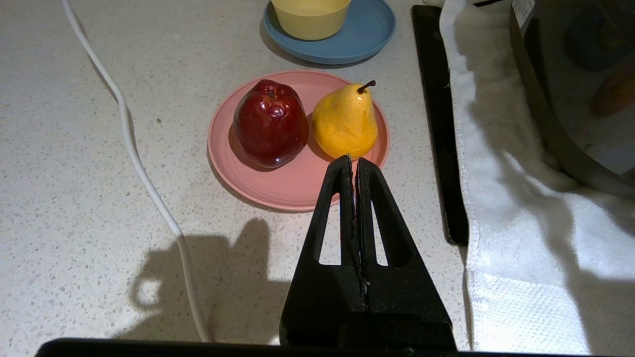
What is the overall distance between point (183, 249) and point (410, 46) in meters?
0.432

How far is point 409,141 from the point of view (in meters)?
0.393

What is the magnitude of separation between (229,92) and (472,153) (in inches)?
12.15

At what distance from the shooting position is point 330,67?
45.8 cm

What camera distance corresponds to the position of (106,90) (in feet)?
1.303

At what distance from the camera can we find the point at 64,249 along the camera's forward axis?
0.291 meters

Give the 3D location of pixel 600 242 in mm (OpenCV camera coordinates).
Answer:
(278, 58, 316)

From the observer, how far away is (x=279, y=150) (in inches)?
12.04

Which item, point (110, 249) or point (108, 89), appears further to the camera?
point (108, 89)

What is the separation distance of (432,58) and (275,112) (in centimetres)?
31.0

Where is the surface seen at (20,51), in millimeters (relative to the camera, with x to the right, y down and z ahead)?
(-395, -175, 422)

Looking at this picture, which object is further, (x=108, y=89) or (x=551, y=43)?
(x=108, y=89)

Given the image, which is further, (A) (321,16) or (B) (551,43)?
(A) (321,16)

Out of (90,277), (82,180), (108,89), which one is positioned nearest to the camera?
(90,277)

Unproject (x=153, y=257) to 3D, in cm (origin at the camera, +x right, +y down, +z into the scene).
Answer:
(-15.1, 6.8, 29.3)

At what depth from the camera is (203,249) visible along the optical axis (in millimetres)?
300

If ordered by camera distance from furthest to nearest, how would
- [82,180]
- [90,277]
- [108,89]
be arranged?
[108,89] → [82,180] → [90,277]

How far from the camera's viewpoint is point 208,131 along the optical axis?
0.342 metres

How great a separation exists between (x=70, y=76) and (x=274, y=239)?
1.136 feet

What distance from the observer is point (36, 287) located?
273 millimetres

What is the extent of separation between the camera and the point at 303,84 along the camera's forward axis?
0.416 m

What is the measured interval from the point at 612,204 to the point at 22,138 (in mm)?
641

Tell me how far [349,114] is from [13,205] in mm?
338
